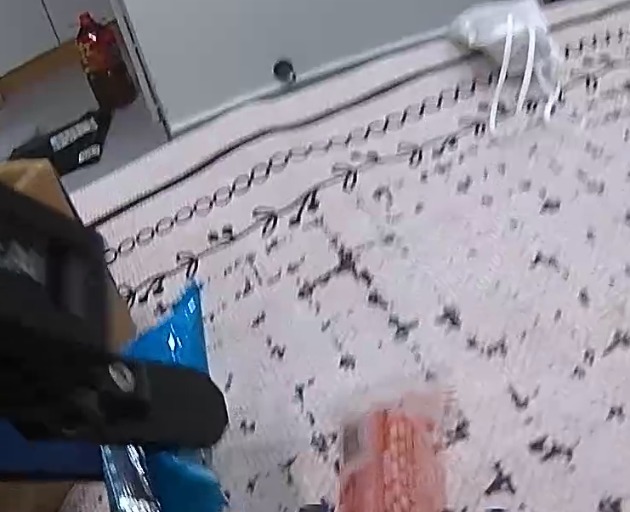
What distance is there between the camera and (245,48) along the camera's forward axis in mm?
1266

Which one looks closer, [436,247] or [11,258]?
[11,258]

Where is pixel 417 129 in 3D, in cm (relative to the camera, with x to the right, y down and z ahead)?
(4.9, -6.3, 30.7)

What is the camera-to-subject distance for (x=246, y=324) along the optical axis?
0.24m

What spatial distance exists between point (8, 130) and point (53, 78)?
0.34 meters

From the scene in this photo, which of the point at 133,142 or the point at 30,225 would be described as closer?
the point at 30,225

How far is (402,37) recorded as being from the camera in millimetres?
1353

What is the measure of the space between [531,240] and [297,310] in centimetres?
9.0

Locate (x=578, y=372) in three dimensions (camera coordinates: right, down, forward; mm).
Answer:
(79, 34, 177)

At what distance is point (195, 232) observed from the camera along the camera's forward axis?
0.30m

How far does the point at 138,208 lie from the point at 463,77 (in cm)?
18.6

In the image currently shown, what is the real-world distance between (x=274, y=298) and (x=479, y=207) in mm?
89

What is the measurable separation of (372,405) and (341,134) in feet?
0.56

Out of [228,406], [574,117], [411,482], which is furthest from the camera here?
[574,117]

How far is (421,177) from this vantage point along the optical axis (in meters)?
0.28

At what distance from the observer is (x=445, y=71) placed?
0.34m

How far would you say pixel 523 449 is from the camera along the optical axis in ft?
0.54

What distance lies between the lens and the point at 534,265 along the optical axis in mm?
214

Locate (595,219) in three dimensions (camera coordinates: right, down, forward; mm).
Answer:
(105, -17, 223)

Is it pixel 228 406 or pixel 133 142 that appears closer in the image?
pixel 228 406

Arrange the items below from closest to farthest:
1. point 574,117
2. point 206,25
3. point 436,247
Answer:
point 436,247 < point 574,117 < point 206,25

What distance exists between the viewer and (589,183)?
0.786ft

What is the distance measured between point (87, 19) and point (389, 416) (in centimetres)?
168.9
